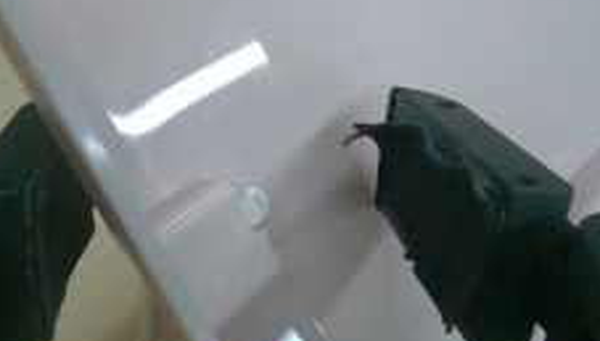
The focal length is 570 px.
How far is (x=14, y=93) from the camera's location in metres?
0.22

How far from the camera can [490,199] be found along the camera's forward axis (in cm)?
8.6

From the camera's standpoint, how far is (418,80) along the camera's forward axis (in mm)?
153

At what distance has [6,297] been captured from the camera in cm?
7.4

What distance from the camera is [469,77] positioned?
16.6 centimetres

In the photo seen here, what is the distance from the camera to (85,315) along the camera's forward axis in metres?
0.20

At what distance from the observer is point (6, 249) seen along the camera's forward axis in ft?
0.23
